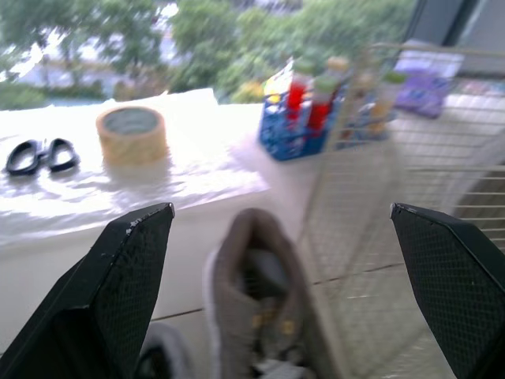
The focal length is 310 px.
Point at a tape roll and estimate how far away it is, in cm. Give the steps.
Location: (132, 134)
Endpoints: (99, 139), (164, 131)
Size in pixels = sqrt((164 - 99)**2 + (139 - 131)**2) = 65 px
Real size ~ 8.6 cm
Distance = focal length * real size / size in pixels = 310 * 8.6 / 65 = 41.0 cm
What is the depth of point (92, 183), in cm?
39.1
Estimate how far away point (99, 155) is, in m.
0.434
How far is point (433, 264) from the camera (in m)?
0.078
